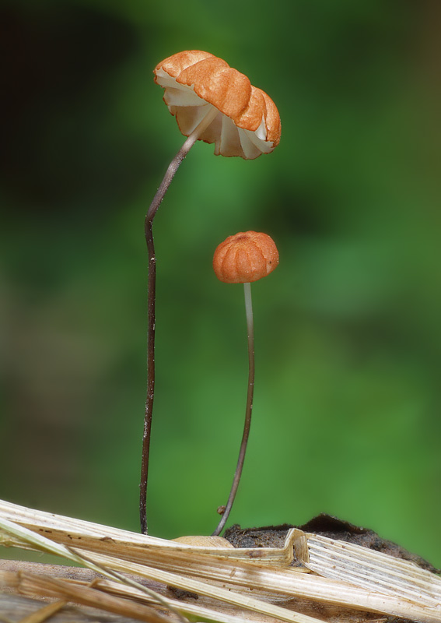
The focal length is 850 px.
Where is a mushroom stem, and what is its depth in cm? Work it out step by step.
Position in the image: (152, 303)
Edge pixels: (142, 530), (211, 107)
Size in the image = √((211 − 142)² + (530 − 107)²) = 429 px
True size ≈ 4.1 cm
Depth = focal length × true size / size in the image = 850 × 4.1 / 429 = 8.1 cm
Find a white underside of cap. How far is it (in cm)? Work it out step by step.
Position in the image: (217, 127)
Edge pixels: (156, 80), (268, 152)
Size in the image = √((268 − 156)² + (152 − 80)²) = 133 px
True size ≈ 1.4 cm
Depth = focal length × true size / size in the image = 850 × 1.4 / 133 = 8.9 cm
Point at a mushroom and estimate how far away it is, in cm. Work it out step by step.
Position in the image: (205, 120)
Edge pixels: (143, 529), (225, 61)
Size in the image = √((225 − 143)² + (529 − 61)²) = 475 px
True size ≈ 4.5 cm
Depth = focal length × true size / size in the image = 850 × 4.5 / 475 = 8.1 cm
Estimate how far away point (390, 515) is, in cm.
11.6
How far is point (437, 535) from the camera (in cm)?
11.5
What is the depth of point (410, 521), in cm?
11.6
